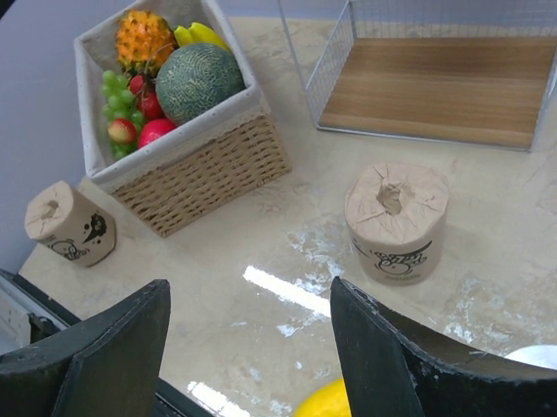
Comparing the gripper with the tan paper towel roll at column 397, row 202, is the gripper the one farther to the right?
no
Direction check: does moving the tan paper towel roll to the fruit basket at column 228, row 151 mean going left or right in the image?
left
